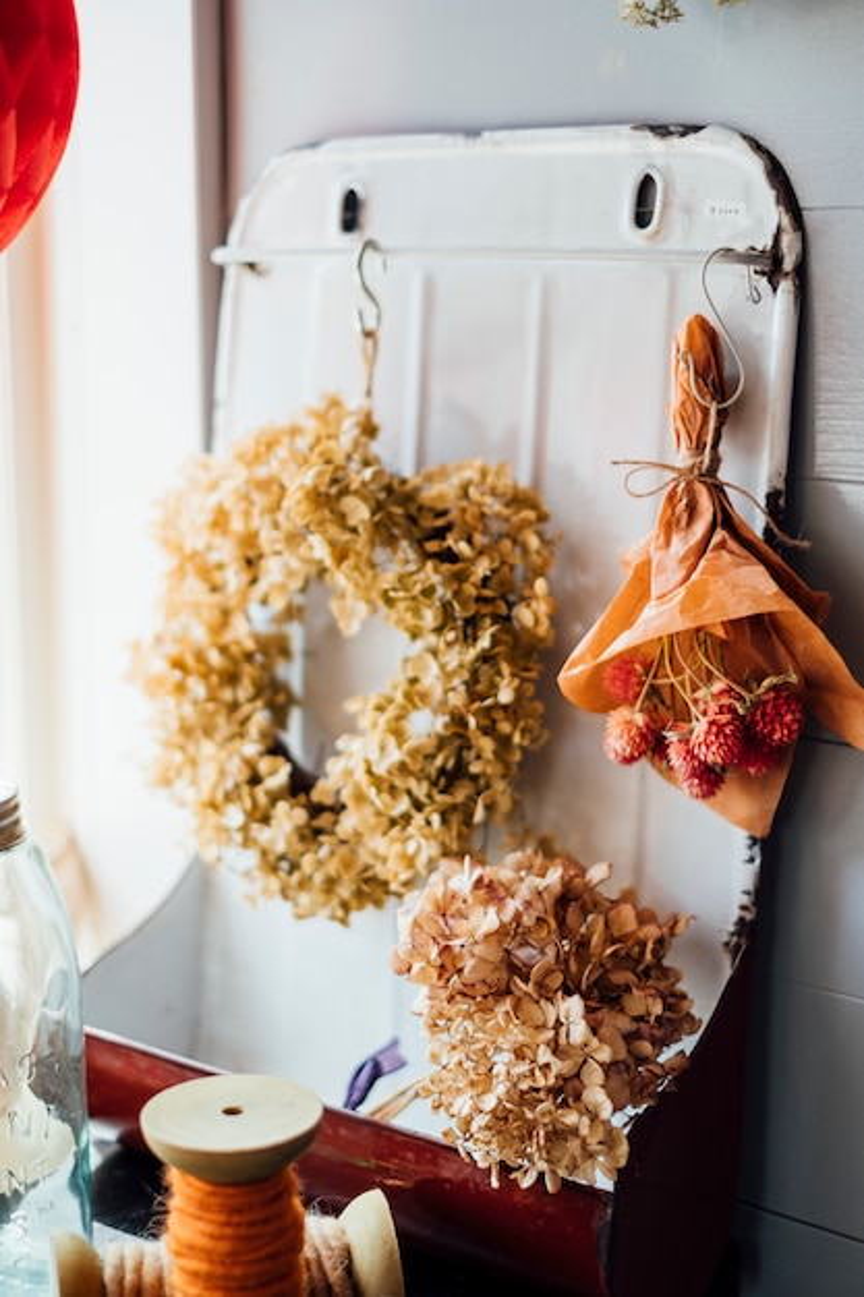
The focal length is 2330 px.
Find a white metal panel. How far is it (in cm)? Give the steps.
Pixel: (537, 400)
Opposite edges: (338, 1097), (562, 135)
Size in the image = √((562 − 338)² + (1097 − 135)²) = 988 px
Physical size ≈ 48.7 cm
Distance = focal length × physical size / size in the image = 2330 × 48.7 / 988 = 114.8 cm
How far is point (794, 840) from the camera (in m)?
1.117
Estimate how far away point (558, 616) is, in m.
1.160
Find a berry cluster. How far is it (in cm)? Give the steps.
Pixel: (699, 715)
Opposite edges: (610, 697), (798, 734)
Size in the image = √((798 − 610)² + (734 − 697)²) = 192 px
Physical size ≈ 8.7 cm
Distance = focal length × physical size / size in the image = 2330 × 8.7 / 192 = 105.6 cm
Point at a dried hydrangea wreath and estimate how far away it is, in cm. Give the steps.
Pixel: (365, 566)
Opposite edges: (336, 918), (361, 405)
Size in the image = √((361 − 336)² + (918 − 405)²) = 514 px
Physical size ≈ 25.4 cm
Distance = focal length × physical size / size in the image = 2330 × 25.4 / 514 = 115.1 cm
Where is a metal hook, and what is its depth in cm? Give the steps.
Pixel: (726, 340)
Opposite edges: (713, 251), (720, 409)
Size in the image = √((720 − 713)² + (409 − 251)²) = 158 px
Physical size ≈ 7.2 cm
Distance = focal length × physical size / size in the image = 2330 × 7.2 / 158 = 106.2 cm
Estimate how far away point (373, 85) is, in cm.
118.9
